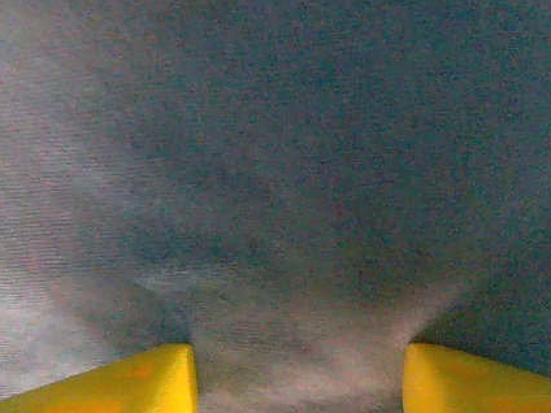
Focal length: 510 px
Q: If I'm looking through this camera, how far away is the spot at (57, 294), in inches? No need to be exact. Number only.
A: 4
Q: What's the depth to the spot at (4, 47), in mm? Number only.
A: 74
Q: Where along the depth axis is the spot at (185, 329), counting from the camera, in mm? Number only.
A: 99
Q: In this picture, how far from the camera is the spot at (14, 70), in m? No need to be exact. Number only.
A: 0.08
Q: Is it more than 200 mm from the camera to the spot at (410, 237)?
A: No
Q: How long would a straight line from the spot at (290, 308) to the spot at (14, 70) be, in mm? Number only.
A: 59
